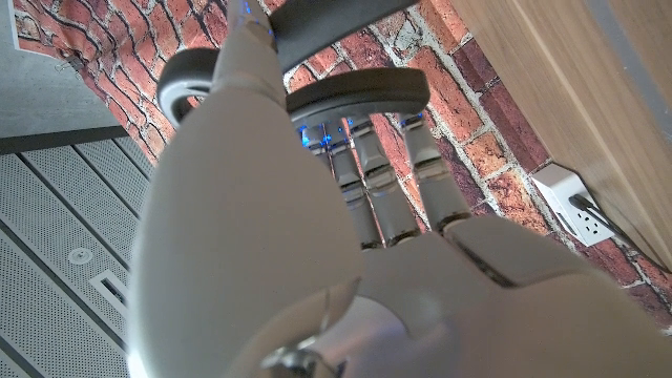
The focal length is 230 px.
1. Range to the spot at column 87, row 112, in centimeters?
126.3 cm.
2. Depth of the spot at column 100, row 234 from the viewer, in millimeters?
1110 mm.
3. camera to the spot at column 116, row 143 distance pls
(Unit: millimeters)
1396 mm.
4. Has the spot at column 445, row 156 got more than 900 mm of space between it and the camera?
Nope.
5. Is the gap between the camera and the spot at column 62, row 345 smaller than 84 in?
Yep.
